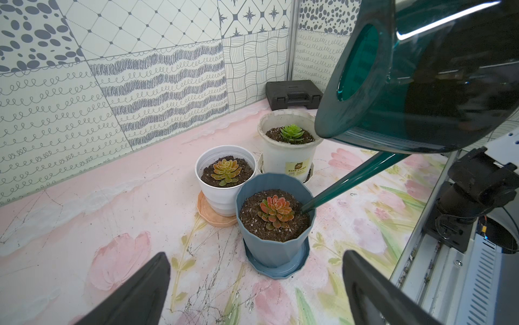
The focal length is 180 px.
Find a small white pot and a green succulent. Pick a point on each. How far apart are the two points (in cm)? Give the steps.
Small white pot: at (287, 158), depth ≈ 42.7 cm
Green succulent: at (292, 132), depth ≈ 46.4 cm
Gap in the image plane ≈ 6.5 cm
Depth gap = 46.4 - 42.7 = 3.7 cm
Distance = √(gap in the image plane² + depth gap²) = √(6.5² + 3.7²) = 7.5 cm
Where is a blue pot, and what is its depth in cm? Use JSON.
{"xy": [272, 253], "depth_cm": 28.3}
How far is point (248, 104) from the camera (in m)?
0.909
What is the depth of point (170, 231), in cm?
41.1
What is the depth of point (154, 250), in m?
0.381
